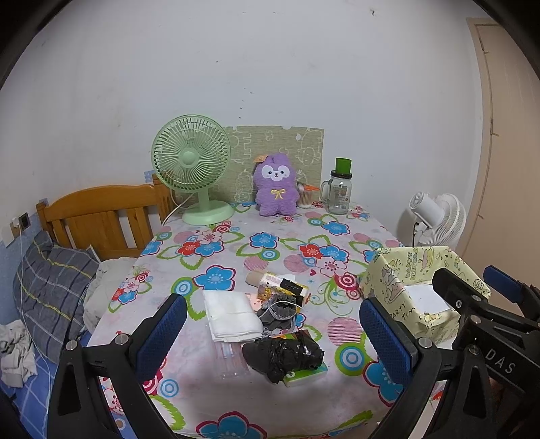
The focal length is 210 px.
Depth to the green fan at <192, 169>, please. Give it in millimetres. Number only. -> 481
depth of point <298, 289>
Give it in millimetres. Number only. -> 298
Okay, point <333, 179> versus point <159, 375>: which one's closer to the camera? -> point <159, 375>
Work out how far point <159, 375> is from the green fan at <192, 169>. Give it in millimetres. Number only. -> 455
